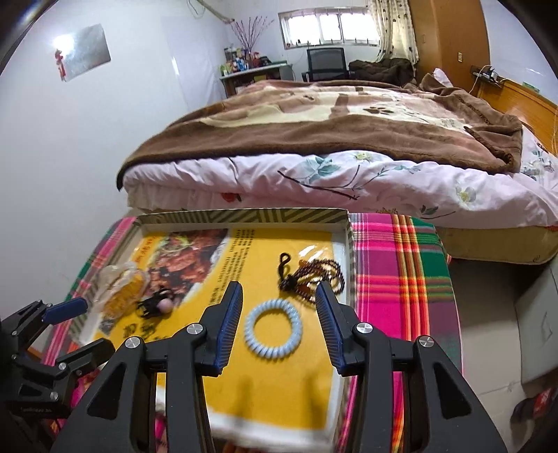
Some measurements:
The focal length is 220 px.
distance camera to pixel <372, 71> = 149 centimetres
estimated depth of pixel <166, 221> = 30 centimetres
pixel <360, 71> camera distance = 155 centimetres
depth at pixel <331, 273> = 20 centimetres
